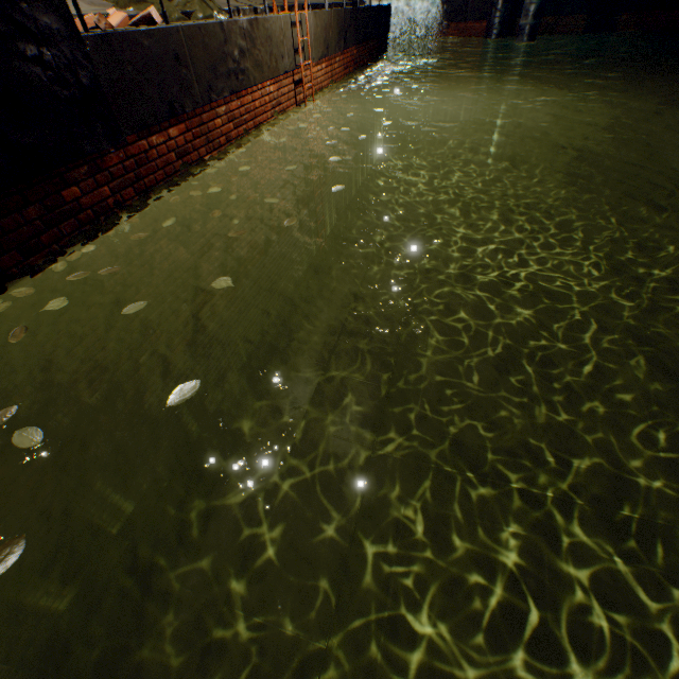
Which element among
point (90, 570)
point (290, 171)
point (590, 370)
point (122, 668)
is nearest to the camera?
point (122, 668)

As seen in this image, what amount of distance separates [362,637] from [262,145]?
22.1 feet

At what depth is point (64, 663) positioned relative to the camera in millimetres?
3205

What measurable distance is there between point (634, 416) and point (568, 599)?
11.2 feet

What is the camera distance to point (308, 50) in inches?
237

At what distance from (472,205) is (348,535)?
448 inches

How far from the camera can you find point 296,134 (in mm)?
6285

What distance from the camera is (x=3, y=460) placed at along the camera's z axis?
2.74 metres

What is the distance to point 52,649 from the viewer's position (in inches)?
129

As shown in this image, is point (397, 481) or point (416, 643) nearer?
point (416, 643)

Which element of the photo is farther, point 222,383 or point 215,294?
point 222,383

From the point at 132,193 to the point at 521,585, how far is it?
635 cm

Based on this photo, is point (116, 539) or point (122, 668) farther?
point (116, 539)

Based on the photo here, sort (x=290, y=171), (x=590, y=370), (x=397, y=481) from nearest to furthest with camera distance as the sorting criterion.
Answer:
(x=397, y=481) → (x=290, y=171) → (x=590, y=370)

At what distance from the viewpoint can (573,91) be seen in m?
14.7

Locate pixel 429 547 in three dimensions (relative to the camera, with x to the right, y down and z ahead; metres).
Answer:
(1.24, 2.88, 4.68)

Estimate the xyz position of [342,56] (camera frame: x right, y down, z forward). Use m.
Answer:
(0.06, -6.52, 7.83)

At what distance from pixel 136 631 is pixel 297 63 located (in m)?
8.20

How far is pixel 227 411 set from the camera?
519cm

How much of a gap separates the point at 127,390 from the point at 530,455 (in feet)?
19.0

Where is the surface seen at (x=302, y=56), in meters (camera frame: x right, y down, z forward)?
(-0.63, -4.90, 5.88)

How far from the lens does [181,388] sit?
63.4 inches

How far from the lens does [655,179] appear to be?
36.9 ft
